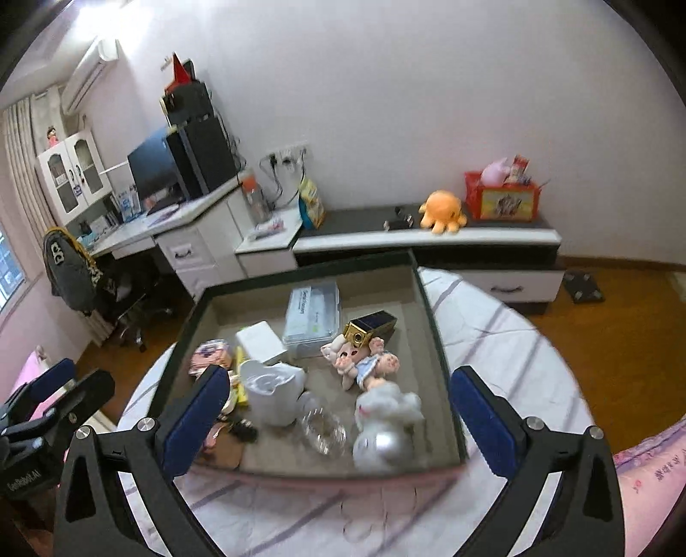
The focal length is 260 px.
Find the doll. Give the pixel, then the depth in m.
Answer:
[362, 362], 0.219 m

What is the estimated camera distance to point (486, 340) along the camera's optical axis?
240 mm

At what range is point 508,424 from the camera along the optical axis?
0.063 m

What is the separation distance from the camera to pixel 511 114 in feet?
2.632

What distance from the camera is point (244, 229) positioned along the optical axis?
4.157 feet

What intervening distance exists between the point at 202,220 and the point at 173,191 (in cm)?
70.2

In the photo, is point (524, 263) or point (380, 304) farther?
point (524, 263)

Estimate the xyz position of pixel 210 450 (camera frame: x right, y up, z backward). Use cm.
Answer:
(-12.1, -14.9, -19.7)

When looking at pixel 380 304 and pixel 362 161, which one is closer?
pixel 380 304

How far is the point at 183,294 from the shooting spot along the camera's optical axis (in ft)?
6.082

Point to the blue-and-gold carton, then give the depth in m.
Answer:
(370, 327), 0.226 m

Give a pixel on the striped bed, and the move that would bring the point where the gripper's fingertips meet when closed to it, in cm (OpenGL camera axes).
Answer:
[514,342], offset (18.2, -1.5, -9.8)

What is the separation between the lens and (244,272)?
1268 millimetres

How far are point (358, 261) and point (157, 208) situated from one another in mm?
1557

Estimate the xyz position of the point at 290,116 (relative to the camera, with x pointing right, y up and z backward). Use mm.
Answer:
(-228, 853, -1054)

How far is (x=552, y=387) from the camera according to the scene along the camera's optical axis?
177mm

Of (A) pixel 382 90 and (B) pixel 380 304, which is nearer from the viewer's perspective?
(B) pixel 380 304

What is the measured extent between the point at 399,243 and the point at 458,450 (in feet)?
2.994

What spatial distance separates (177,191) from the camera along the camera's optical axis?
1.341 meters

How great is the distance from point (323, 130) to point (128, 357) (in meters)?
1.937
